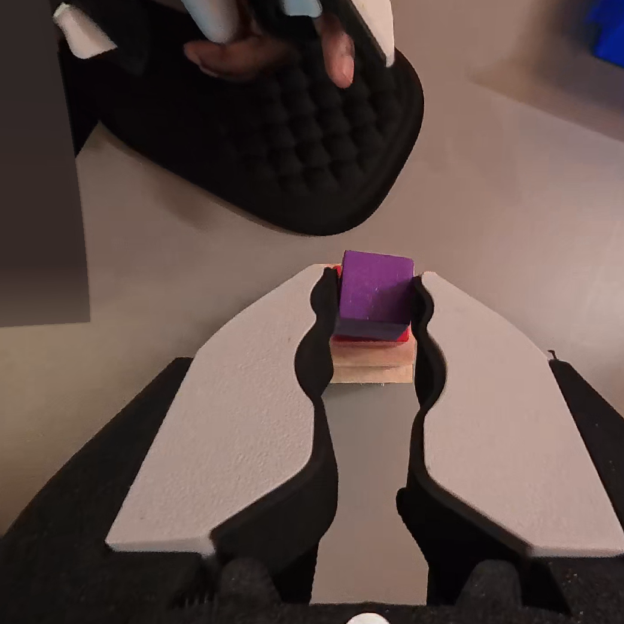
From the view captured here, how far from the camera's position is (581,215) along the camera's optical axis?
0.269 m

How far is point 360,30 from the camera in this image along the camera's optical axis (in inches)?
6.04

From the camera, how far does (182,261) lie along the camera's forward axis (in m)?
0.280

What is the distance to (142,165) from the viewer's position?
0.290 m

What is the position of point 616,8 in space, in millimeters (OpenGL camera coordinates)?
(165, 164, -240)

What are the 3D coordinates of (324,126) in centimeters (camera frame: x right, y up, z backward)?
(0.9, 10.3, -26.8)

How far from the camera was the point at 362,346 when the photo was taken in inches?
6.69

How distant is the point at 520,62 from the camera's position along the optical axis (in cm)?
28.4

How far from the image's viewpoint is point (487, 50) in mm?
286

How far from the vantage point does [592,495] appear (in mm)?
64

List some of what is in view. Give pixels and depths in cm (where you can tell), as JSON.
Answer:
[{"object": "purple cube", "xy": [374, 291], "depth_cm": 13.2}, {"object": "wooden blocks", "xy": [368, 368]}, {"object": "red cube", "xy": [407, 337]}]
